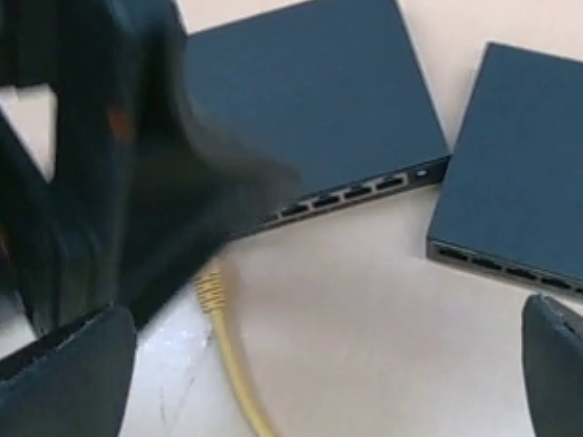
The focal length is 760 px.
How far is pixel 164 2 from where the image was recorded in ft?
0.396

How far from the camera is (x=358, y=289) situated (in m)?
0.332

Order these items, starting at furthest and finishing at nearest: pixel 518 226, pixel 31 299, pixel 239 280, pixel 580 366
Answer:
pixel 239 280 > pixel 518 226 > pixel 31 299 > pixel 580 366

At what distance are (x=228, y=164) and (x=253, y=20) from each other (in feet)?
0.633

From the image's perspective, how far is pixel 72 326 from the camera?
131 mm

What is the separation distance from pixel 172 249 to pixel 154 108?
6.3 cm

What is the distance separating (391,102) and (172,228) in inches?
6.68

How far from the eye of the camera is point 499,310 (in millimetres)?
316

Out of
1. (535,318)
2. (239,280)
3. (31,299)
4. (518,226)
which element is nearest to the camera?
(535,318)

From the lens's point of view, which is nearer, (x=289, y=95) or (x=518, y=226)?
(x=518, y=226)

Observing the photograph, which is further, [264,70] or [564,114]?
[264,70]

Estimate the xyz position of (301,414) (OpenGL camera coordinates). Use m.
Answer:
(0.004, -0.081, -0.316)

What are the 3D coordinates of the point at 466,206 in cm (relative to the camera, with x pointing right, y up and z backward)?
(7.3, 0.5, -31.3)

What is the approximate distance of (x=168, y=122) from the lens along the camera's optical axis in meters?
0.150

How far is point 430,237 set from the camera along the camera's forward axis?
1.022 feet

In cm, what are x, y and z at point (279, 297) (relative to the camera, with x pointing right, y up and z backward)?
(-0.5, -3.5, -33.8)

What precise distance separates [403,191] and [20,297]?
0.670 ft

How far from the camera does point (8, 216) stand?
17.0 cm

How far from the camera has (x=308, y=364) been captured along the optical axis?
32.4cm

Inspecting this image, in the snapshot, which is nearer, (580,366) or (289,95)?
(580,366)

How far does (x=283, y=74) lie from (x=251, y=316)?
0.368ft

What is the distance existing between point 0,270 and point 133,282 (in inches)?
1.23

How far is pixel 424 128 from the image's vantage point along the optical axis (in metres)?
0.330
